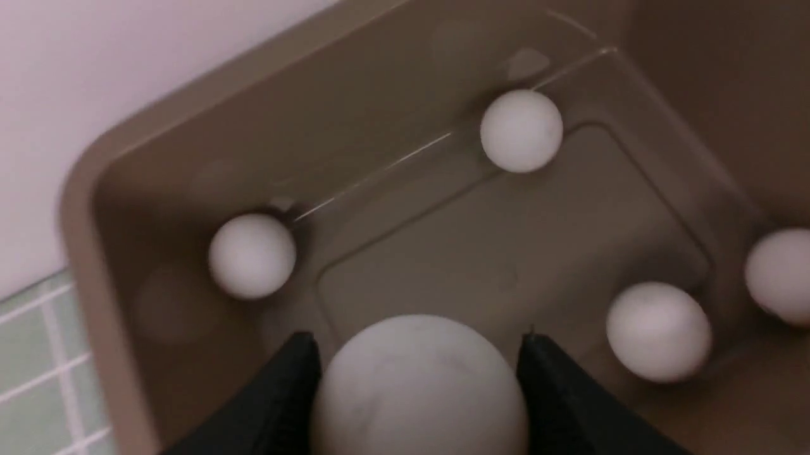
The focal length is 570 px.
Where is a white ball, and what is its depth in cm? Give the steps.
Position in the image: (521, 124)
Endpoints: (521, 90), (521, 172)
Apparent size = 172 − 90 = 82 px
Real size ≈ 4.0 cm
Distance = focal length × real size ÷ apparent size = 570 × 4.0 ÷ 82 = 27.8 cm
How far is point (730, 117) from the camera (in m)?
0.280
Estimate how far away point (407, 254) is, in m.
0.289
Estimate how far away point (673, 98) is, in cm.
30.0
